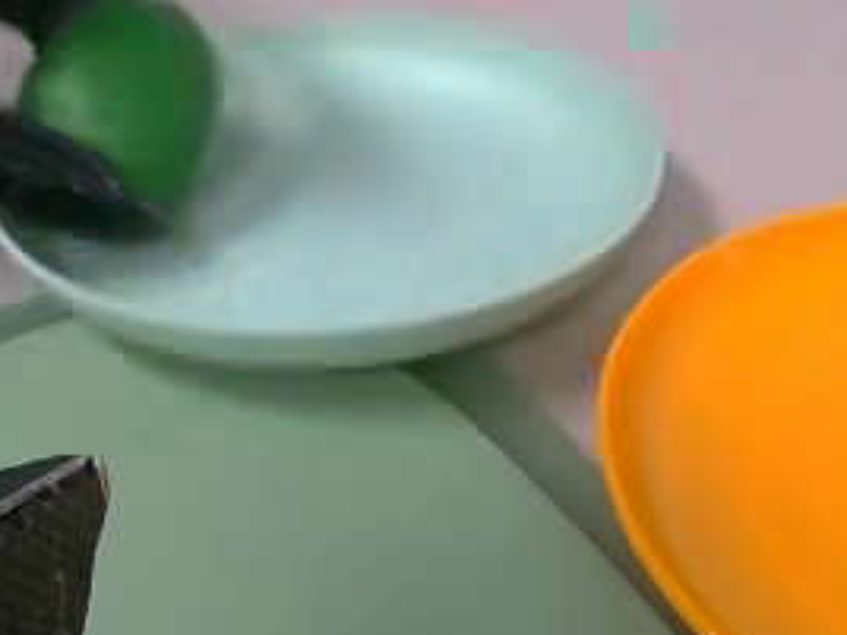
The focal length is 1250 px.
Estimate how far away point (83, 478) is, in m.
0.095
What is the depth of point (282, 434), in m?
0.298
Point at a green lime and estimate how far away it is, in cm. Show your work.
Pixel: (127, 80)
Edges: (59, 28), (209, 138)
Span in the image = √((209 − 59)² + (138 − 28)²) = 186 px
True span ≈ 5.0 cm
Distance from the camera = focal length × true span ÷ span in the image = 1250 × 5.0 ÷ 186 = 33.6 cm
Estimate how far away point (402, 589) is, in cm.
26.0
